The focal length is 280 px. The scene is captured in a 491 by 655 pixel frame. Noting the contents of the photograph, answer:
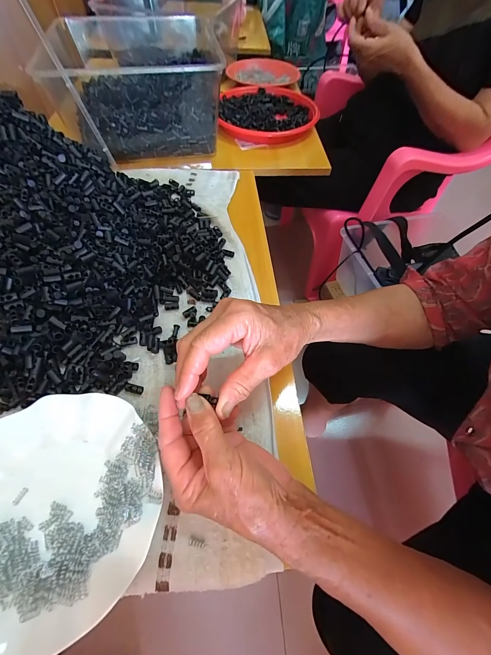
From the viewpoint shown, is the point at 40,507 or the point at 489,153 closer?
the point at 40,507

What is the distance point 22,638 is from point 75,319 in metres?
0.26

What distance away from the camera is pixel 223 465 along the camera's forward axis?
0.20 m

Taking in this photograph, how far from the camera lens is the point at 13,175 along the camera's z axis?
358mm

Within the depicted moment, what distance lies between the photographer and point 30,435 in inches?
10.76

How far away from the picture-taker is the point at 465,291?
1.006ft

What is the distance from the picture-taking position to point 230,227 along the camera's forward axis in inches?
17.41

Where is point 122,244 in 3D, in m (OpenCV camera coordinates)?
(-0.163, -0.110, 0.374)

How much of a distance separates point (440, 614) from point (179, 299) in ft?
1.24

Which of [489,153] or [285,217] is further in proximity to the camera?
[285,217]

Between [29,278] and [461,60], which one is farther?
[461,60]

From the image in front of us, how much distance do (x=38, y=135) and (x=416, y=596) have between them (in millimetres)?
635

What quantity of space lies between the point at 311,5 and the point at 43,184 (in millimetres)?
1629

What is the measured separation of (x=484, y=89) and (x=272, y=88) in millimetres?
450

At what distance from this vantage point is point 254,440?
0.948 feet

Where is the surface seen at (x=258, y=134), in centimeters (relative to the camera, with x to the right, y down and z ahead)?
(2.7, -39.3, 57.4)

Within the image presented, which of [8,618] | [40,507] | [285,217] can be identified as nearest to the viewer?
[8,618]

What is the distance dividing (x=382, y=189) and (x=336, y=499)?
0.74 meters

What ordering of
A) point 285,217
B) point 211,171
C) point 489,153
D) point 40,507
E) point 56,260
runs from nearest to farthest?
point 40,507 → point 56,260 → point 211,171 → point 489,153 → point 285,217

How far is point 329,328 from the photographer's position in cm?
29.3

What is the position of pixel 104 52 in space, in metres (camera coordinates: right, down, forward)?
(-0.410, -0.802, 0.823)

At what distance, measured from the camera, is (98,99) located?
588mm

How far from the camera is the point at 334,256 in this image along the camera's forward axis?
805mm
